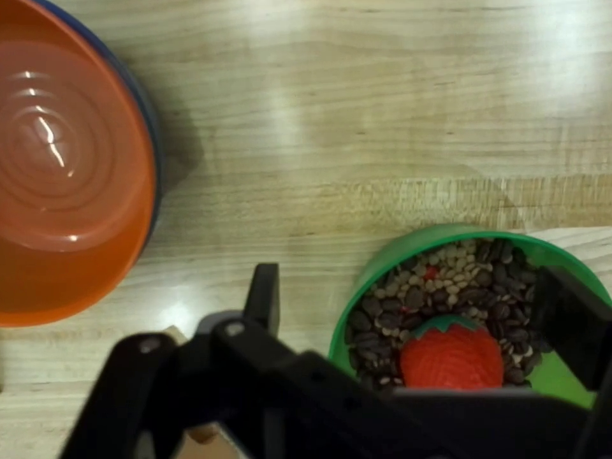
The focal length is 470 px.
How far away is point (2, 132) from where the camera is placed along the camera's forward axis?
0.20 meters

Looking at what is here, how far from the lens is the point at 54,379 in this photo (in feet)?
0.83

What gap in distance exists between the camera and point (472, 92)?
0.656ft

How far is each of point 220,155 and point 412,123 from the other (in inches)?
3.41

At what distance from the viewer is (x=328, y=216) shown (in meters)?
0.22

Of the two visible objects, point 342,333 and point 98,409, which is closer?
point 98,409

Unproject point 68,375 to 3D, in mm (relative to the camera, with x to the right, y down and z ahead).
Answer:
(-125, 77, 251)

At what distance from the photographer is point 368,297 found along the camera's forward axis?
0.21m

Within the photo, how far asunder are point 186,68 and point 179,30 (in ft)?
0.05

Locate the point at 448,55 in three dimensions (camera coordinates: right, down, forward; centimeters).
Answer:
(6.0, -7.3, 19.5)

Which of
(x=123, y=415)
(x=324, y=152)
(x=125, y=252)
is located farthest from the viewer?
(x=324, y=152)

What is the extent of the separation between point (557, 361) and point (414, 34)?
6.33 inches

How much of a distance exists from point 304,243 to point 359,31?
0.10 metres

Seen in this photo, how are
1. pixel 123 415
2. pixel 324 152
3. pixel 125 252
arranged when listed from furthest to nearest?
pixel 324 152 → pixel 125 252 → pixel 123 415

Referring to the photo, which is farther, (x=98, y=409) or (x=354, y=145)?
(x=354, y=145)

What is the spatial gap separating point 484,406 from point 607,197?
0.563ft

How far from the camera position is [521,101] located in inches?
7.91

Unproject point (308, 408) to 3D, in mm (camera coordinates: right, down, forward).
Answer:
(0, 32, 83)

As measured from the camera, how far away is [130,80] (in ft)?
0.54

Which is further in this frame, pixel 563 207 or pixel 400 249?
pixel 563 207

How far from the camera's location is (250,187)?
0.22m

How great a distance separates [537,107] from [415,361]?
12.3 cm

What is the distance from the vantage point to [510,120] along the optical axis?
20.4 cm
